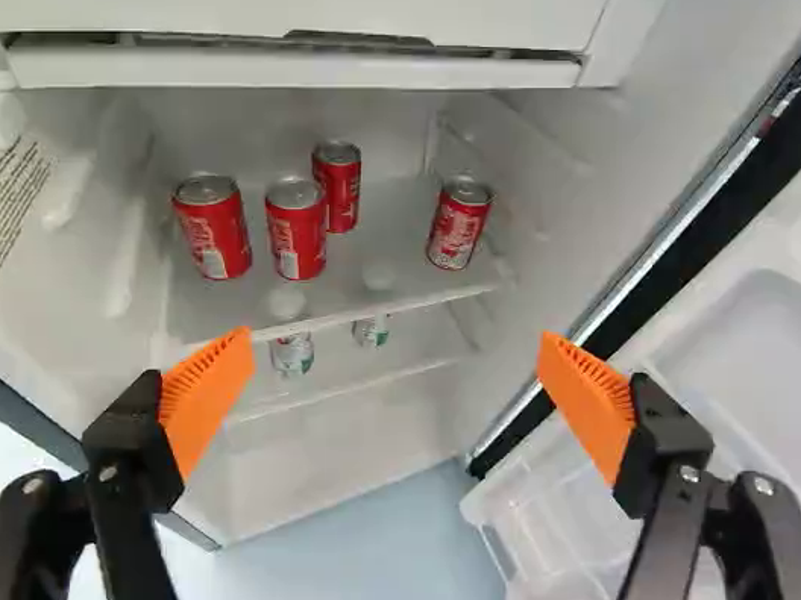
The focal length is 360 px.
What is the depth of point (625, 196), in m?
0.30
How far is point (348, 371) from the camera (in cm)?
52.3
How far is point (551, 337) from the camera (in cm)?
17.5
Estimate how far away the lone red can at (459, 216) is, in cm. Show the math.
True span ~ 11.1 cm
Edges: (442, 269), (472, 178)
Apparent span = sqrt((472 - 442)**2 + (269 - 178)**2) = 96 px
Distance from the camera = focal length * true span / apparent span = 360 * 11.1 / 96 = 41.6 cm
